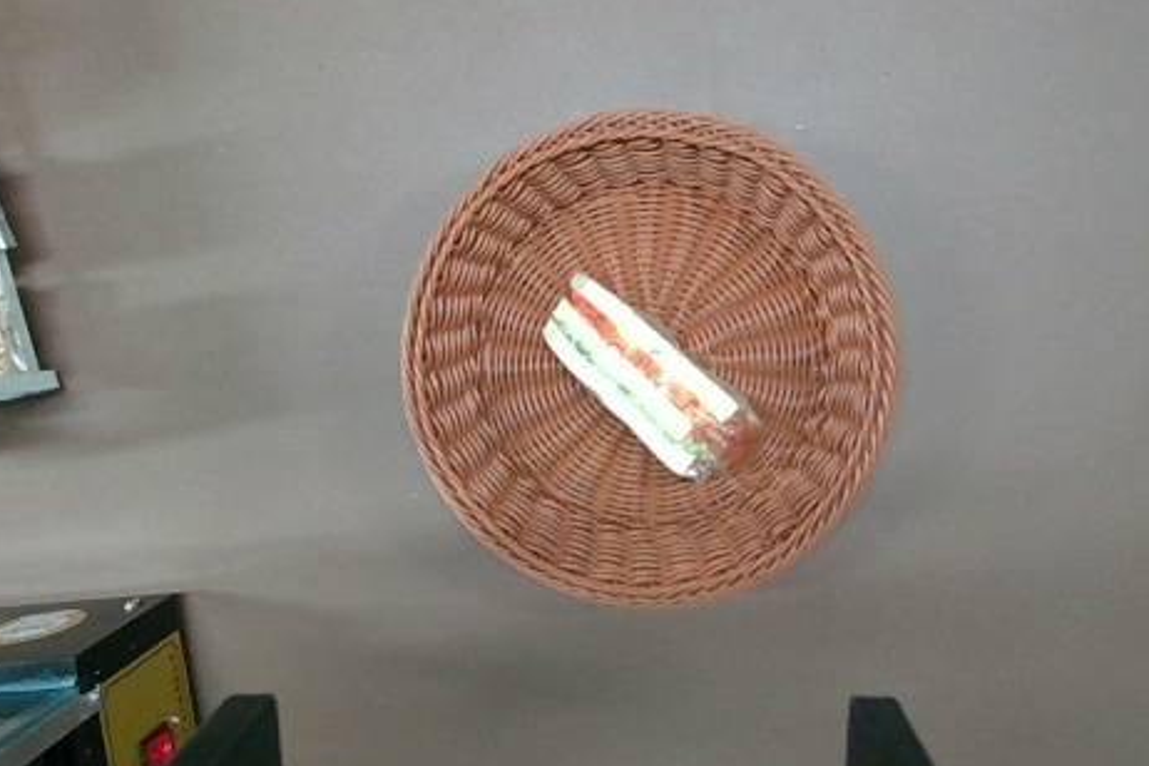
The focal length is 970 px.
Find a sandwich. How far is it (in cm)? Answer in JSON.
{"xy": [655, 379], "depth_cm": 52.4}
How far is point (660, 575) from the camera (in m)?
0.597
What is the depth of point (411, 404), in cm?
57.8
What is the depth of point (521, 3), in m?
0.598
